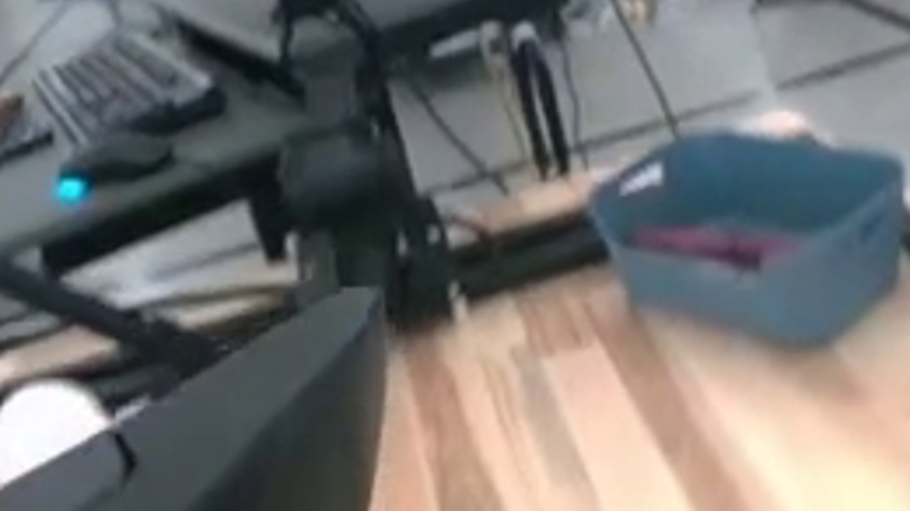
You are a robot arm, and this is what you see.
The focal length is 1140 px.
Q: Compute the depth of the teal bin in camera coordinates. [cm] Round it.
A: Close to 86cm.
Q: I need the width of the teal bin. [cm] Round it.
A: About 22cm.
